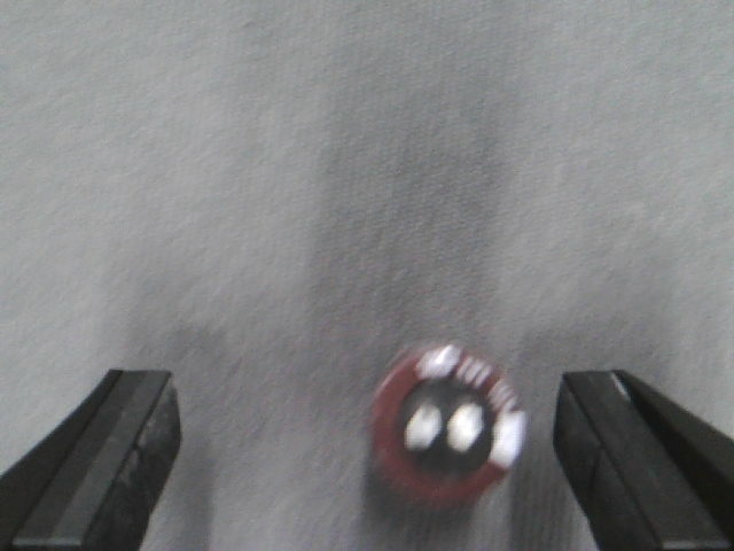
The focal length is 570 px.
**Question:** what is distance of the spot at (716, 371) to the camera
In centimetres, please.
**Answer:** 14.5 cm

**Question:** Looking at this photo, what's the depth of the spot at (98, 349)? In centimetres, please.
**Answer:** 15.0 cm

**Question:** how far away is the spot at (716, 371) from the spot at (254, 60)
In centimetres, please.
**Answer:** 14.6 cm

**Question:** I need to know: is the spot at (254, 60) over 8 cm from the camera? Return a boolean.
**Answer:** true

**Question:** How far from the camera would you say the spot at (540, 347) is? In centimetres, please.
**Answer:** 14.7 cm

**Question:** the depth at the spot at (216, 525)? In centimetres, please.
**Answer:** 14.5 cm

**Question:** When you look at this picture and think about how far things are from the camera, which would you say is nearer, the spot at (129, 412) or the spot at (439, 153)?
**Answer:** the spot at (129, 412)

